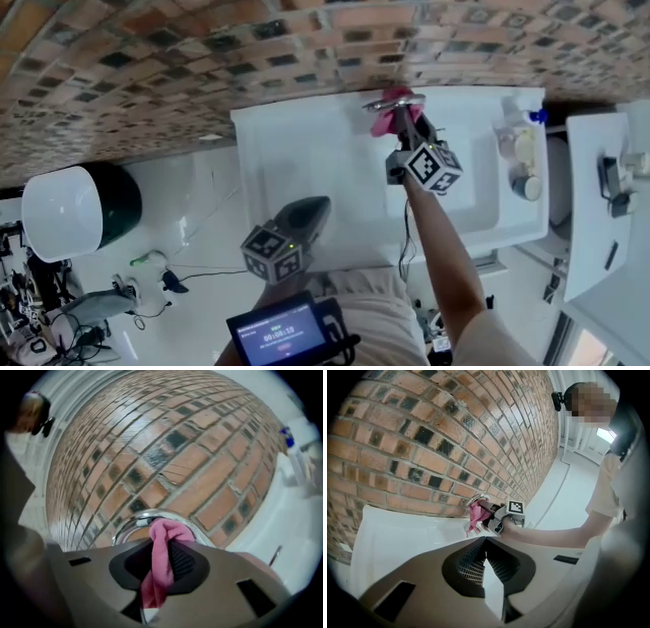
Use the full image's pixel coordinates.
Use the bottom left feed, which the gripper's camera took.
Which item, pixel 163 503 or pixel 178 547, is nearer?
pixel 178 547

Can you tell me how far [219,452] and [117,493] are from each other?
0.276 metres

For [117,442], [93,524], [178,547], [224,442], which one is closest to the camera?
[178,547]

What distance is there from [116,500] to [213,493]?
0.238 meters

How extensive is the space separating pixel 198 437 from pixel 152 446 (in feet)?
0.389

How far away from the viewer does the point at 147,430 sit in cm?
16.4

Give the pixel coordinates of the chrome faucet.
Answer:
(137, 521)

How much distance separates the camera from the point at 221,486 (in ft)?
0.483

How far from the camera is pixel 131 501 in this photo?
17.9cm

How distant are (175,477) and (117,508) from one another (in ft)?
0.553

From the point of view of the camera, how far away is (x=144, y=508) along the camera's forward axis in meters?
0.175

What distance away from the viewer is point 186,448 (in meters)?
0.154

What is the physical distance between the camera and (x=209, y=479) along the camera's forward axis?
0.151m

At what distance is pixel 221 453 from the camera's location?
14.2 centimetres

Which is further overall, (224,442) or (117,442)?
(117,442)

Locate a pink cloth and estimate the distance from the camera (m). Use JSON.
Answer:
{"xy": [162, 564], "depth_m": 0.080}

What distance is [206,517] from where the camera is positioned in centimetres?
15.5

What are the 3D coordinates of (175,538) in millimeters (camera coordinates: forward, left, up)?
(95, -19, -55)

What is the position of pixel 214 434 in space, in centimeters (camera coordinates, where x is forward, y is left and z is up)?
(14.1, -13.8, 16.6)
